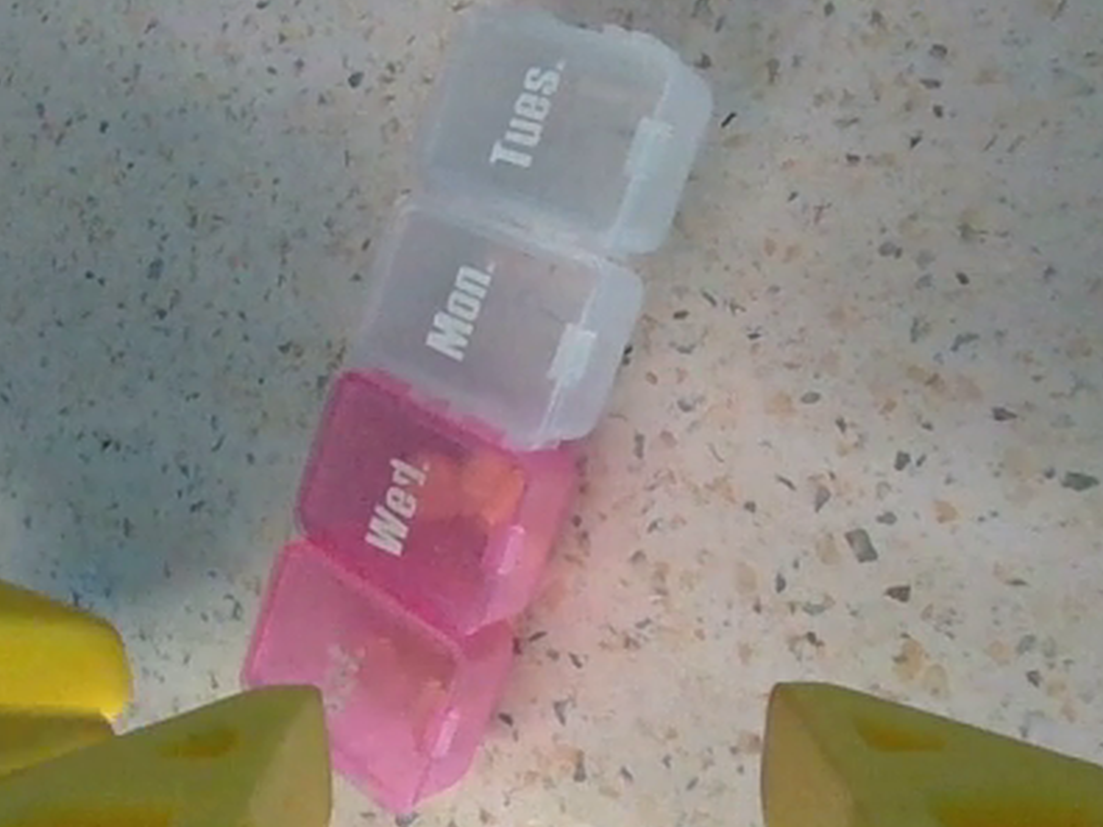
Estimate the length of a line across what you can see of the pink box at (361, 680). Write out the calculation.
True size ≈ 4.0 cm
Edge pixels: (254, 636), (483, 732)
Size in the image = √((483 − 254)² + (732 − 636)²) = 248 px
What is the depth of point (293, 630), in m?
0.170
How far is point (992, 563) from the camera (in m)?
0.137
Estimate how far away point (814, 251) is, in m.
0.153
